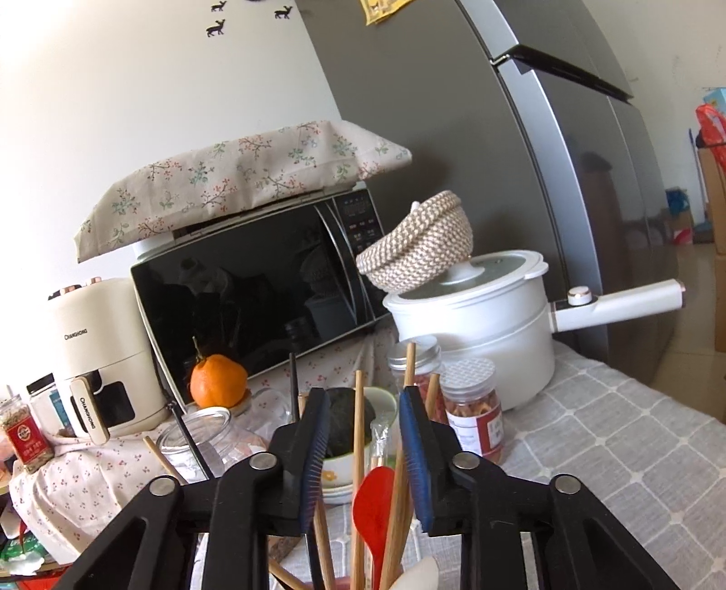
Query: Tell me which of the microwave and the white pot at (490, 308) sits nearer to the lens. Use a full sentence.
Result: Of the microwave and the white pot at (490, 308), the camera is closer to the white pot.
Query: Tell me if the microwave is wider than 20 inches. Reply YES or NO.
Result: NO
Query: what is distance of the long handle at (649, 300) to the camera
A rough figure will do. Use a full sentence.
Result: The depth at the long handle at (649, 300) is 13 inches.
